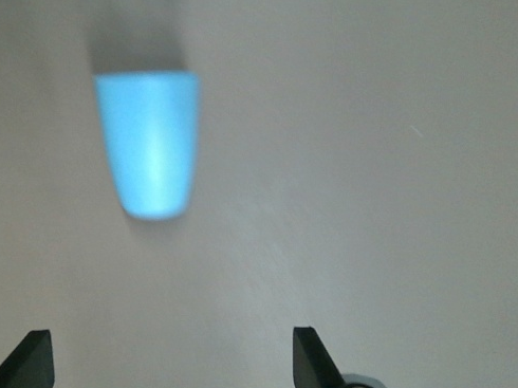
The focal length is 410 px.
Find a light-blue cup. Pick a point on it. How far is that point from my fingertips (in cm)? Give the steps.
Where the fingertips would meet: pixel (173, 334), depth ≈ 16.4 cm
Light-blue cup: pixel (149, 109), depth ≈ 28.8 cm
Ahead = object depth - fingertip depth = 28.8 - 16.4 = 12.4 cm
Right of the fingertips ≈ -2.5 cm
Down from the fingertips ≈ -11.3 cm
Total distance = √(ahead² + right² + down²) = √(12.4² + (-2.5)² + (-11.3)²) = 17.0 cm
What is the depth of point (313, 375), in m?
0.12
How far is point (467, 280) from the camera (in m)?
0.36
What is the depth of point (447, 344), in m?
0.38
